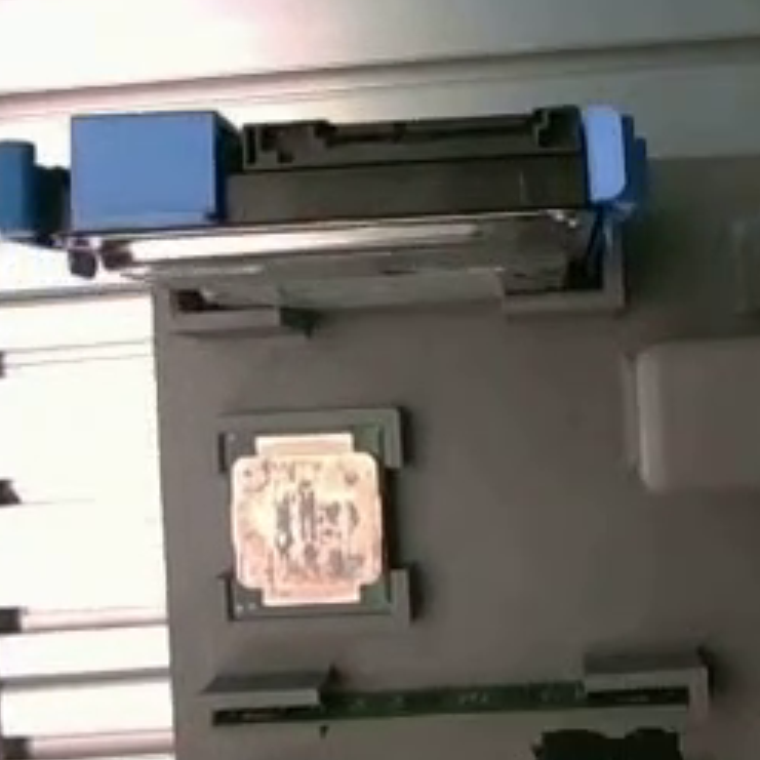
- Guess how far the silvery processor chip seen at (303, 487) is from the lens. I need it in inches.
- about 14 in
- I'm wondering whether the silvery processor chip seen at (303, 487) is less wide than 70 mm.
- yes
